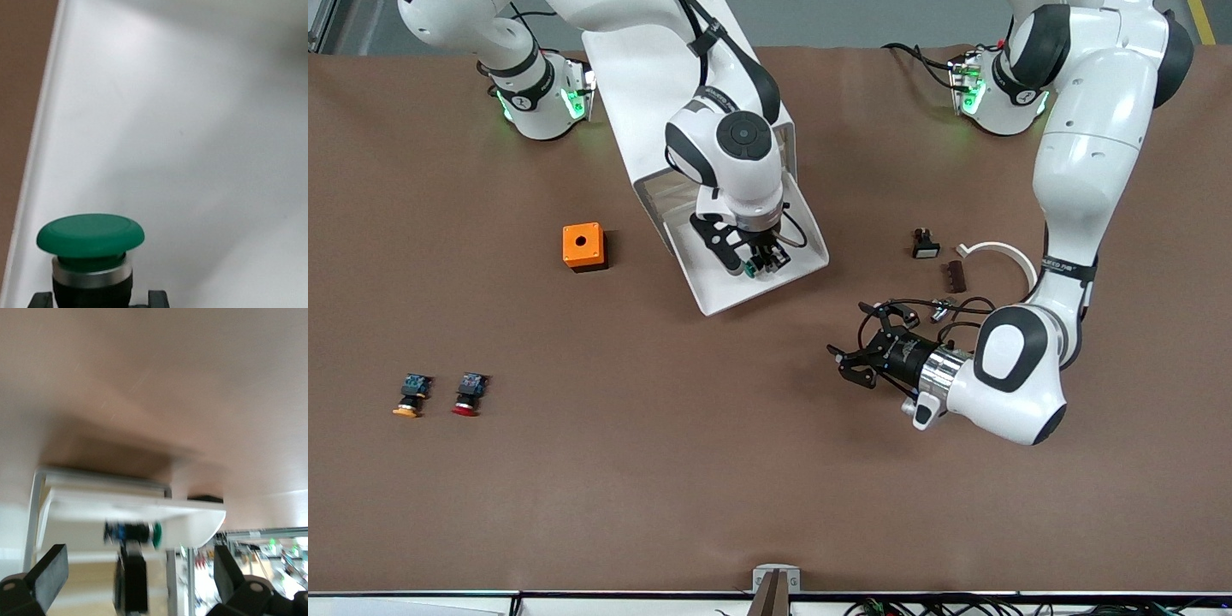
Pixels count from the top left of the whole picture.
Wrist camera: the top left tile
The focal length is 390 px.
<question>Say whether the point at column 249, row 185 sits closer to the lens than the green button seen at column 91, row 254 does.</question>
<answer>no</answer>
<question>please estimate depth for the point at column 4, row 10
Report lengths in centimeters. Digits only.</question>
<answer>24.9</answer>
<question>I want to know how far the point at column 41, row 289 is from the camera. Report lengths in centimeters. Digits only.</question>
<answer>24.8</answer>
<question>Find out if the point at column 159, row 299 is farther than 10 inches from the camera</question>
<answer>no</answer>
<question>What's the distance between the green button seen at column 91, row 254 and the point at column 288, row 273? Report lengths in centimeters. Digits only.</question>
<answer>15.5</answer>
